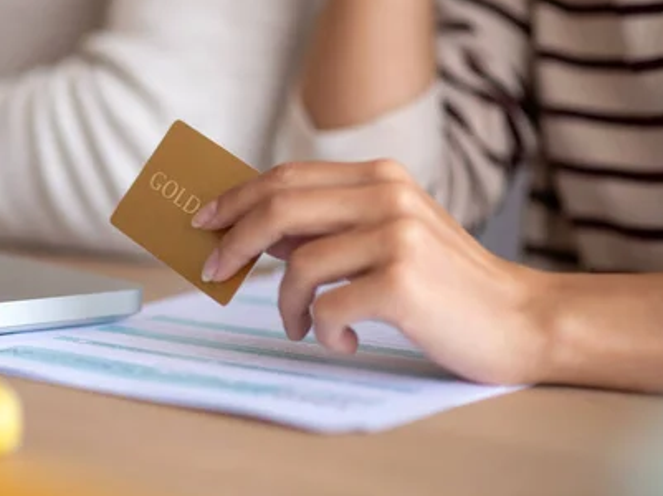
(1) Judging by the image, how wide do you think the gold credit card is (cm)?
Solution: about 7.2 cm
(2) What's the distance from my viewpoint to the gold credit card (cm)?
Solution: about 86.1 cm
